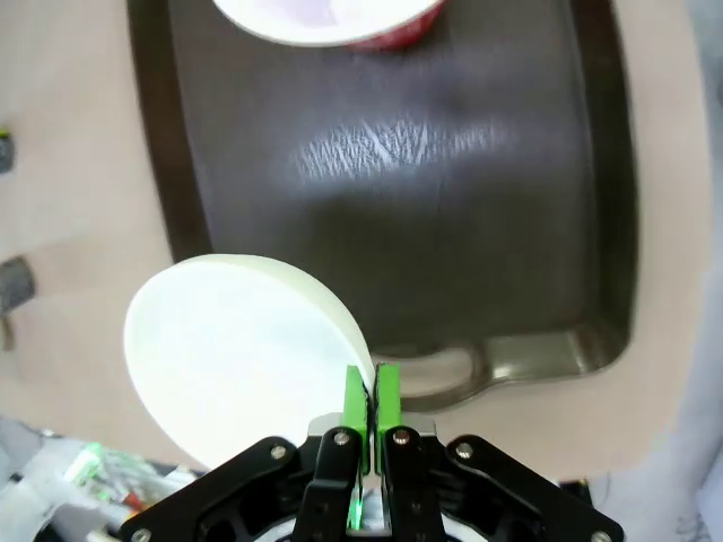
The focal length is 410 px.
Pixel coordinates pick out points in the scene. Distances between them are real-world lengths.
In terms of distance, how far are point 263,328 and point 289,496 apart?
0.079m

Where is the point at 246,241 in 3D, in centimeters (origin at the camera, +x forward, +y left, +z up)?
(26.6, 8.0, 2.6)

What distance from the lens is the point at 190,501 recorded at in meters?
0.079

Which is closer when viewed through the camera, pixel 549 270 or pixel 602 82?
pixel 602 82

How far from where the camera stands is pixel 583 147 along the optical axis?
8.02 inches

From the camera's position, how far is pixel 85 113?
0.257 metres

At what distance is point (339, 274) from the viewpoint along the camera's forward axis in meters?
0.262

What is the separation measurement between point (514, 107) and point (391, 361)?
0.179 m

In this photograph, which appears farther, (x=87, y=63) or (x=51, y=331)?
(x=51, y=331)

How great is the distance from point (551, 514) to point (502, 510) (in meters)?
0.014

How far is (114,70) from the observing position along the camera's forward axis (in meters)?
0.240

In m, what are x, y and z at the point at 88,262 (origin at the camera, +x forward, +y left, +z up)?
(0.309, 0.250, 0.016)

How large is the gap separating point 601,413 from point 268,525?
26.8cm

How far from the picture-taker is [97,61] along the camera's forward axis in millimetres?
239

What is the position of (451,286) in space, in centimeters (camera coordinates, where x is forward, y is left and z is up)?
(25.0, -5.2, -0.4)

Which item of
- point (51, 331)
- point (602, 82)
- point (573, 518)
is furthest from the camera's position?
point (51, 331)

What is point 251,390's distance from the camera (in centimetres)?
17.9

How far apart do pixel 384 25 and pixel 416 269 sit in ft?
0.529

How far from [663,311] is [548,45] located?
186mm

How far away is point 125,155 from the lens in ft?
0.865

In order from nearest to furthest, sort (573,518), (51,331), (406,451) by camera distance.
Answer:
(573,518)
(406,451)
(51,331)

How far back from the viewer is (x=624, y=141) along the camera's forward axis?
0.598ft
